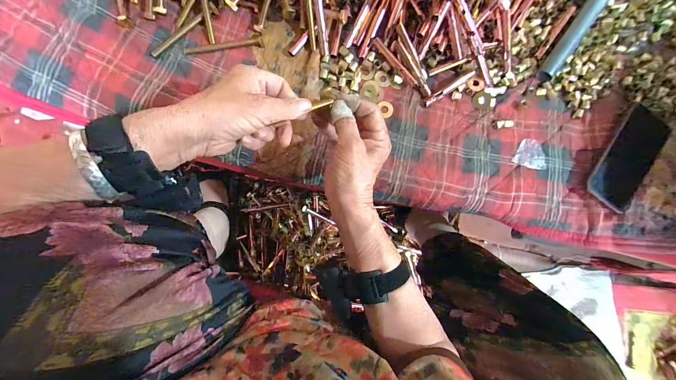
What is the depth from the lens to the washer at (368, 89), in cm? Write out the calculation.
Edge pixels: (374, 80), (366, 99)
Physical size parallel to the image plane ≈ 2.9 cm
Size in the image = sqrt((374 - 366)^2 + (99 - 80)^2) = 21 px
Focal length ≈ 290 px
Depth = focal length * physical size / size in the image = 290 * 2.9 / 21 = 40.0 cm
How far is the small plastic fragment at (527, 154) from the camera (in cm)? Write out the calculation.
Edge pixels: (511, 159), (546, 158)
Physical size parallel to the image plane ≈ 5.2 cm
Size in the image = sqrt((546 - 511)^2 + (159 - 158)^2) = 35 px
Depth = focal length * physical size / size in the image = 290 * 5.2 / 35 = 43.1 cm
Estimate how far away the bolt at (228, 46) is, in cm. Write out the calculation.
Edge pixels: (185, 50), (263, 41)
Physical size parallel to the image plane ≈ 10.6 cm
Size in the image = sqrt((263 - 185)^2 + (50 - 41)^2) = 79 px
Depth = focal length * physical size / size in the image = 290 * 10.6 / 79 = 38.9 cm
